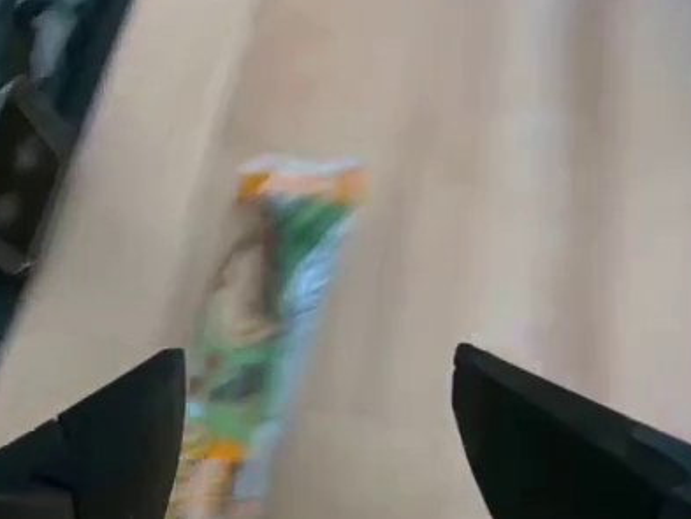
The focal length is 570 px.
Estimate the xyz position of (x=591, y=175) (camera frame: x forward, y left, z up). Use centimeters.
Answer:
(22.5, -9.0, 3.1)

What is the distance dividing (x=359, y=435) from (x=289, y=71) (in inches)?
5.35

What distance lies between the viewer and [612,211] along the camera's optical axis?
221 mm

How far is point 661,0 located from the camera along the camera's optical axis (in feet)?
0.862

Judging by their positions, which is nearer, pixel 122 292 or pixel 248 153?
pixel 122 292

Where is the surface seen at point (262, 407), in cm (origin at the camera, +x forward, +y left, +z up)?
(14.4, 2.1, -3.8)

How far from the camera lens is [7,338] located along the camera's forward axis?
0.547 ft

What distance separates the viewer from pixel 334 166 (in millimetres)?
208

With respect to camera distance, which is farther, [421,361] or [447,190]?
[447,190]

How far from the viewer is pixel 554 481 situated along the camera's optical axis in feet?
0.252

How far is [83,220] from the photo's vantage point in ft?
0.605

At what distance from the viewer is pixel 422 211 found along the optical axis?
20.8 centimetres

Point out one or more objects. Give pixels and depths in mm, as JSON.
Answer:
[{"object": "bar", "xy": [261, 324], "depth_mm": 153}]

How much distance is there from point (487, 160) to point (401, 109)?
3.7 centimetres

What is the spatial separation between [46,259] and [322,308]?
94 millimetres

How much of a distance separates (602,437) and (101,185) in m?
0.172

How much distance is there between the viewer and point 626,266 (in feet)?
0.702

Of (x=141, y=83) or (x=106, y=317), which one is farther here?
(x=141, y=83)
